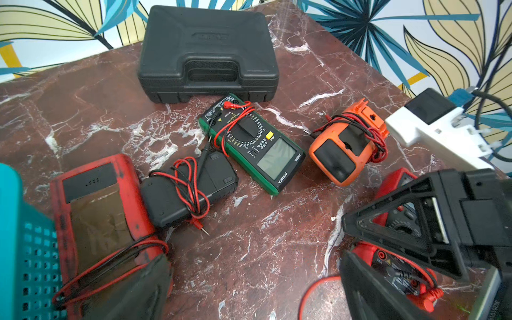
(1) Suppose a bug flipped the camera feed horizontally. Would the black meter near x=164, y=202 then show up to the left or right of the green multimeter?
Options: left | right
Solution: right
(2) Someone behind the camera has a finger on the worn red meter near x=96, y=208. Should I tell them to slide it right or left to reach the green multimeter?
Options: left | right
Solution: right
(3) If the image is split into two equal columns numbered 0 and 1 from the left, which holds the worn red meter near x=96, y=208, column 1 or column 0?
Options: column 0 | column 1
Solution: column 0
